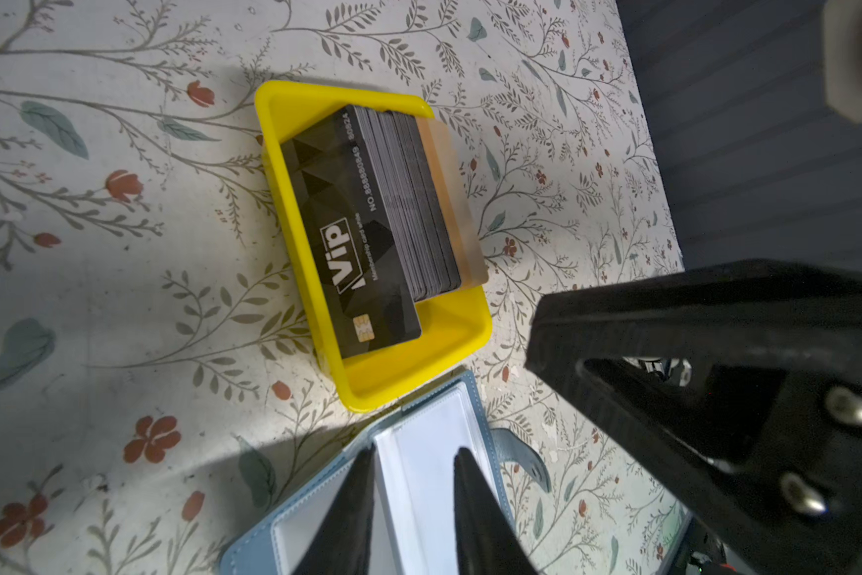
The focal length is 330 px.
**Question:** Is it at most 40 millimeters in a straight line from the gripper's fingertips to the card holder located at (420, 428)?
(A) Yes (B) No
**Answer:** (B)

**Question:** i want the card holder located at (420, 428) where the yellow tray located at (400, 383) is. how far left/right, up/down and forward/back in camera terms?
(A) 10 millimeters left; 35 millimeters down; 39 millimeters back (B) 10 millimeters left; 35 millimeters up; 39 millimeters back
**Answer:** (B)

